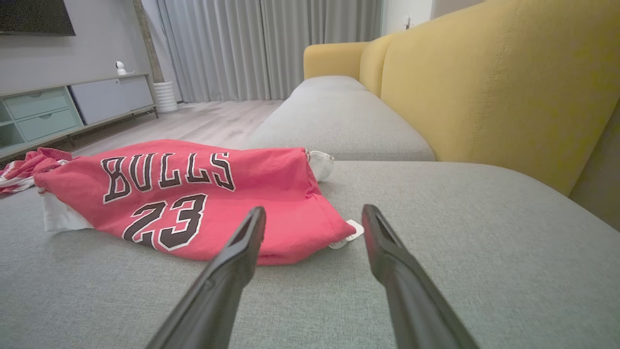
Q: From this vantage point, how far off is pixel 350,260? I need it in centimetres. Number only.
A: 23
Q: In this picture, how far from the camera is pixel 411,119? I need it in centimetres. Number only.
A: 86
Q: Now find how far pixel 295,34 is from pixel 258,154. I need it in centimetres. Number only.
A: 365
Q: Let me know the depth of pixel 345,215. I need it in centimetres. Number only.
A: 28
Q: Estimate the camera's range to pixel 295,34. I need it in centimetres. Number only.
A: 324
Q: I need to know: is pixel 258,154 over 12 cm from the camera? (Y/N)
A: Y
